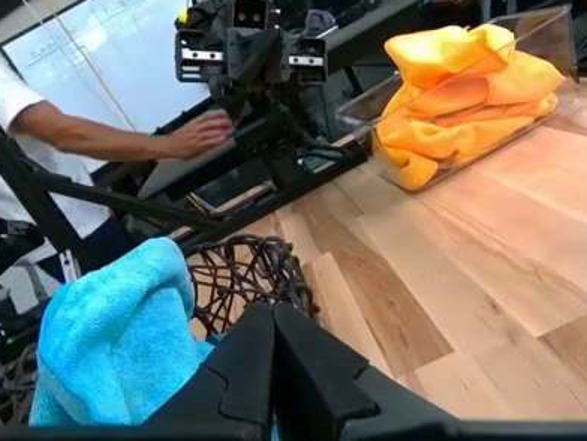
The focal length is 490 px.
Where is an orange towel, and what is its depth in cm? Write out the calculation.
Pixel: (475, 95)
Opposite edges: (427, 31), (490, 148)
Size in the image = sqrt((490 - 427)**2 + (148 - 31)**2) = 133 px
Physical size ~ 15.2 cm
Distance from the camera = focal length * physical size / size in the image = 490 * 15.2 / 133 = 56.0 cm
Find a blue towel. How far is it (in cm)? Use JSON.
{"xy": [122, 354], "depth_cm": 29.1}
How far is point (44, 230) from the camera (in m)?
0.768
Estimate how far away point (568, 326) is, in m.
0.297
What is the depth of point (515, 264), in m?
0.368
